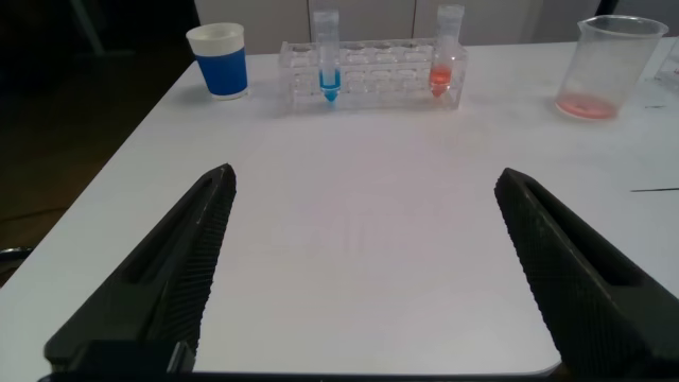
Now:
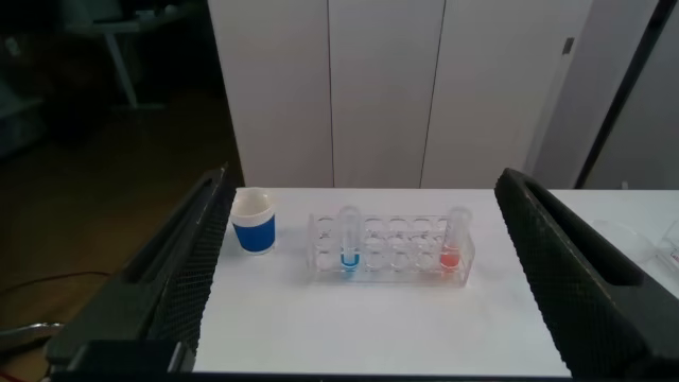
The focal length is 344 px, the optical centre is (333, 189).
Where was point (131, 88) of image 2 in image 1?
[94, 34]
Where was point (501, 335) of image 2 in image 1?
[498, 141]
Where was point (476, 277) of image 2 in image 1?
[469, 103]
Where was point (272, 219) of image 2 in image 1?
[241, 53]
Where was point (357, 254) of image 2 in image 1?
[337, 71]
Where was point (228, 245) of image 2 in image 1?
[195, 96]
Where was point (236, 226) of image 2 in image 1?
[200, 60]
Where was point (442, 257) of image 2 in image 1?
[432, 71]
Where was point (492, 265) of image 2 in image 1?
[486, 94]
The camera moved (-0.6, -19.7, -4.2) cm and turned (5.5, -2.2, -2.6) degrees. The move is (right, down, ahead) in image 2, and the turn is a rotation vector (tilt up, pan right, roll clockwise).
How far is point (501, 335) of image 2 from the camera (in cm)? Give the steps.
Same point in image 1: (498, 141)
Lens distortion: small
Without the rotation = (498, 141) rotated by (-5.5, 2.2, 2.6) degrees = (514, 182)
Disparity in y = 182 - 335 = -153 px
Pixels from centre = 182 - 189 = -7 px
Depth = (focal length * move down - pixels from centre * move ahead) / disparity = (344 * (-19.7) - (-7) * (-4.2)) / (-153) = (-6776.8 - 29.4) / (-153) = -6806.2 / (-153) = 44.5 cm
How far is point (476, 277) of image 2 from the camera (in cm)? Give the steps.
Same point in image 1: (469, 103)
Lens distortion: small
Without the rotation = (469, 103) rotated by (-5.5, 2.2, 2.6) degrees = (485, 143)
Disparity in y = 143 - 277 = -134 px
Pixels from centre = 143 - 189 = -46 px
Depth = (focal length * move down - pixels from centre * move ahead) / disparity = (344 * (-19.7) - (-46) * (-4.2)) / (-134) = (-6776.8 - 193.2) / (-134) = -6970 / (-134) = 52.0 cm
